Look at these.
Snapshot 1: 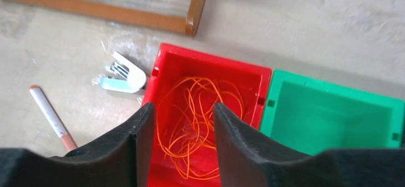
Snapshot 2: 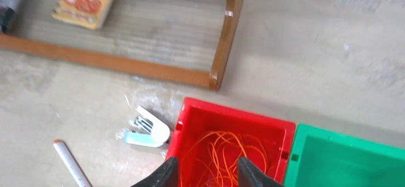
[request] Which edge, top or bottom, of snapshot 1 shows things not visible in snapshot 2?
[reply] bottom
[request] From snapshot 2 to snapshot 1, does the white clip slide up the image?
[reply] yes
